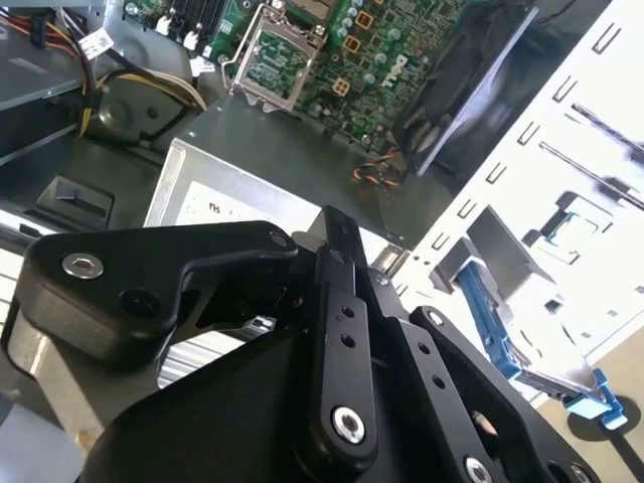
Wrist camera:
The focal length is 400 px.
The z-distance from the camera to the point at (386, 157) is 12 in.
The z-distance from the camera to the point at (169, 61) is 13 in.
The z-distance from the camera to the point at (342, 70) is 12 in.
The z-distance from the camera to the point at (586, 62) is 7 in.
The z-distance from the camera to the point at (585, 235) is 15 in.
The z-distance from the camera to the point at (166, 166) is 8 in.
